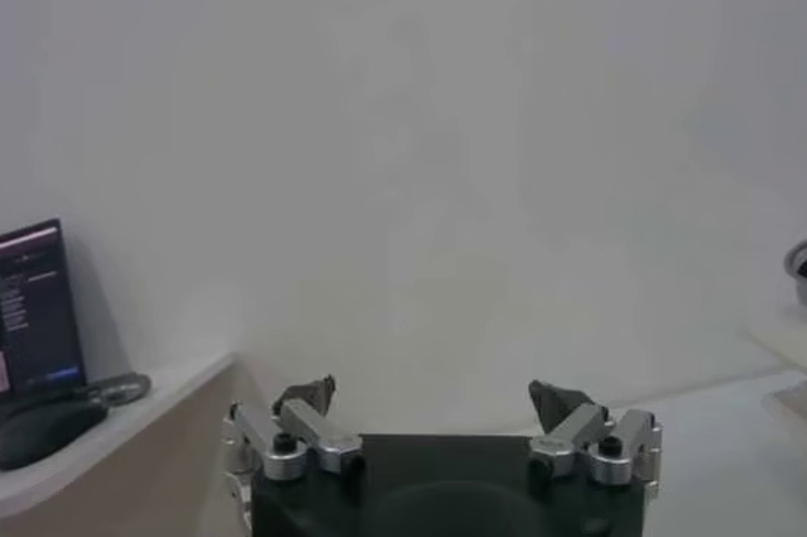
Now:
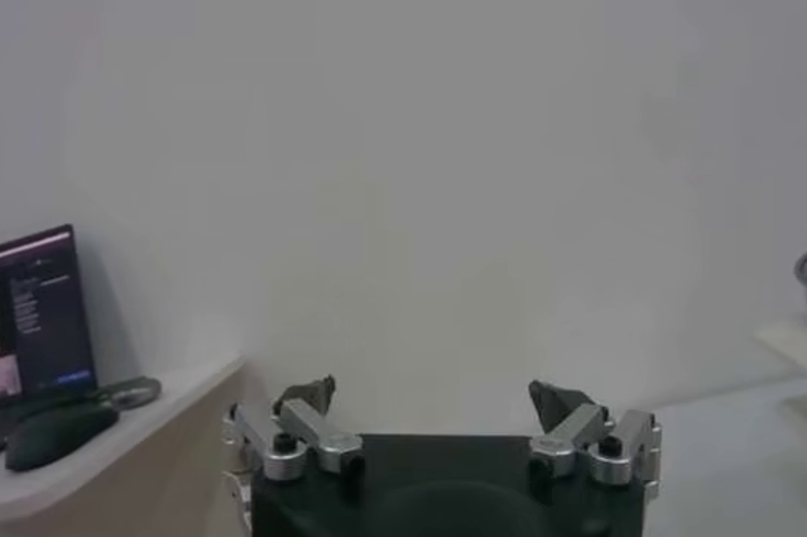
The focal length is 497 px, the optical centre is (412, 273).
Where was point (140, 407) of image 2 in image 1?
[129, 403]
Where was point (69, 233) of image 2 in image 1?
[57, 227]
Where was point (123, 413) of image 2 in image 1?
[112, 409]
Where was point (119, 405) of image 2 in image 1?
[108, 402]
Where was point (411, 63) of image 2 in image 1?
[402, 55]
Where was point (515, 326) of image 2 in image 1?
[507, 320]
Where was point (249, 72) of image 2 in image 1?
[238, 64]
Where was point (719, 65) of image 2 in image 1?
[710, 57]
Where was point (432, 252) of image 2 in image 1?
[424, 246]
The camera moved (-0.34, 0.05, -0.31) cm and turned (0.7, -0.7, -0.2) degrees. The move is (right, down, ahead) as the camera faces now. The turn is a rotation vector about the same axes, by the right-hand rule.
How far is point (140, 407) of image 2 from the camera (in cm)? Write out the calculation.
Match in image 1: (129, 403)
Lens distortion: small
Corrected for the turn = (129, 403) rotated by (-0.7, 0.7, 0.2) degrees = (136, 408)
Shift in x = 136 − 140 = -4 px, too small to triangulate
Depth ≈ 57.3 cm
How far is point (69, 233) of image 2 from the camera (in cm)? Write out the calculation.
Match in image 1: (57, 227)
Lens distortion: small
Corrected for the turn = (57, 227) rotated by (-0.7, 0.7, 0.2) degrees = (67, 232)
Shift in x = 67 − 69 = -2 px, too small to triangulate
Depth ≈ 69.7 cm
